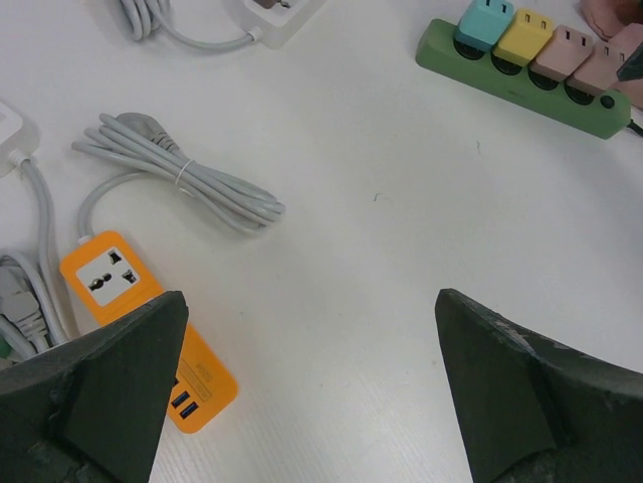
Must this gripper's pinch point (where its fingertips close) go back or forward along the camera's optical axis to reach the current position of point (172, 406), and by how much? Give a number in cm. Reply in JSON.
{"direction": "forward", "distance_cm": 14.5}

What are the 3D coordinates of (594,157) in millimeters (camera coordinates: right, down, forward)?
(308, -95, 491)

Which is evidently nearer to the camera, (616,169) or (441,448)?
(441,448)

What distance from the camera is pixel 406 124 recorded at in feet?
1.484

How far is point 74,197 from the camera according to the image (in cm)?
35.7

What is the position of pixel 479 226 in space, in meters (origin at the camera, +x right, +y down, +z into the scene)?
(0.156, -0.014, 0.430)

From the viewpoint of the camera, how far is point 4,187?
34.7 centimetres

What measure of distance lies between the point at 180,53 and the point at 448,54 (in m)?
0.277

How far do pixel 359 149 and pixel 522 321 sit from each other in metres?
0.225

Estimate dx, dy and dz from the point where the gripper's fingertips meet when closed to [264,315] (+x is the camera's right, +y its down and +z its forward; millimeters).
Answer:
(-43, 42, 209)

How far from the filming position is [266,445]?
0.327 meters

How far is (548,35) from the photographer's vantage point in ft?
1.413

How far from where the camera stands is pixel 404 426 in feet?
1.158

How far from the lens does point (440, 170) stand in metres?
0.442

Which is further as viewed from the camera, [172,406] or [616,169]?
[616,169]

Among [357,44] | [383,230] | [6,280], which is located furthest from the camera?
[357,44]

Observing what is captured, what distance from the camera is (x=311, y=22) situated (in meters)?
0.472

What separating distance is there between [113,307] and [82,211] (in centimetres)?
9.3

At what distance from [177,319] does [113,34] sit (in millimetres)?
389

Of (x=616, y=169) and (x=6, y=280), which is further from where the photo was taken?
(x=616, y=169)

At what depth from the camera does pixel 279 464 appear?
325 mm

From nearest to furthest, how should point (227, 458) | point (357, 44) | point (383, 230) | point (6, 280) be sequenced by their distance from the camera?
point (6, 280)
point (227, 458)
point (383, 230)
point (357, 44)

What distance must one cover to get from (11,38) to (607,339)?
2.059ft

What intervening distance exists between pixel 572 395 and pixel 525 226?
40.8 centimetres

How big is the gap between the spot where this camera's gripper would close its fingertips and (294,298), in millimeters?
222

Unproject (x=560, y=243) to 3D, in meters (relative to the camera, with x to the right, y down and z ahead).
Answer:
(0.243, 0.002, 0.443)

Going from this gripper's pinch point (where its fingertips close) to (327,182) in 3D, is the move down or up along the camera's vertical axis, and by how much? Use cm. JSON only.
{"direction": "up", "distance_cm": 7.4}
